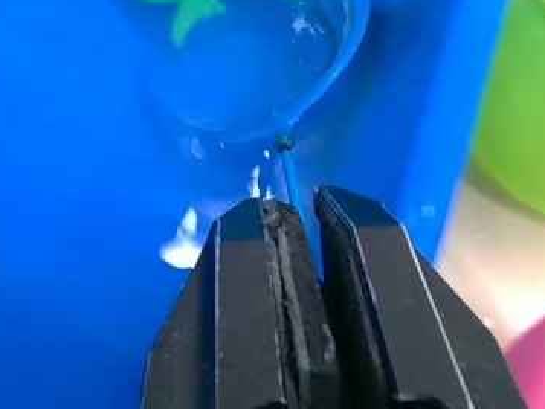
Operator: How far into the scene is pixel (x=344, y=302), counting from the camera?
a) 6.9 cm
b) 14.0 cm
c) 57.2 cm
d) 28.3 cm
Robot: a
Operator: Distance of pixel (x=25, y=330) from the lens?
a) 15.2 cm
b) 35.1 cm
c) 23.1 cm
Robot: a
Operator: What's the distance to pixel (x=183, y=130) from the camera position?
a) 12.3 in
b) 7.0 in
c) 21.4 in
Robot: b
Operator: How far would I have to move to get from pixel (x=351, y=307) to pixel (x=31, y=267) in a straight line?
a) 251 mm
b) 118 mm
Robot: b
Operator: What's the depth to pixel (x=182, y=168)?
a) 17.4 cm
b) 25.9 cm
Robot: a
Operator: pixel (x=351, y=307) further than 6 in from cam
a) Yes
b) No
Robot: b
